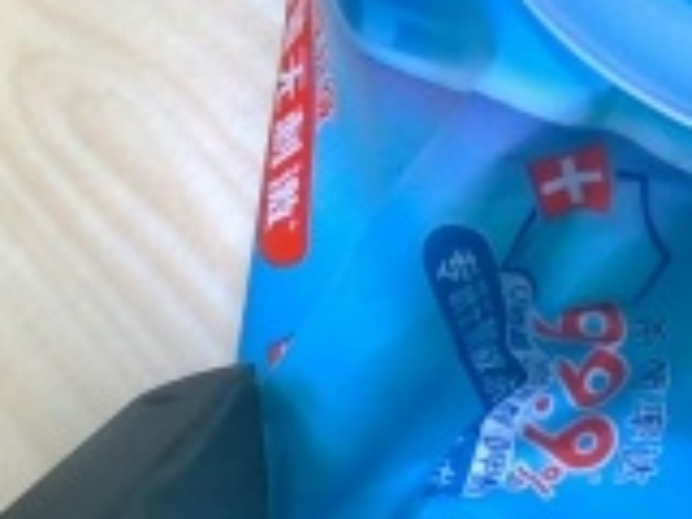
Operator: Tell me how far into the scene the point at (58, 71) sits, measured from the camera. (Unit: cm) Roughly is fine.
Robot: approximately 19 centimetres
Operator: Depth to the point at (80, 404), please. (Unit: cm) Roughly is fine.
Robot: approximately 15 centimetres
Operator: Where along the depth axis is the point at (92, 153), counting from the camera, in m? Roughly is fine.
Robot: approximately 0.18 metres
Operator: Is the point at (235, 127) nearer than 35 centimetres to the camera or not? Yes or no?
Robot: yes
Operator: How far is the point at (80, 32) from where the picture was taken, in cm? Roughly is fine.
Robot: approximately 19 centimetres
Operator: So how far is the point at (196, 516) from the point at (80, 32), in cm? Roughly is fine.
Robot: approximately 13 centimetres
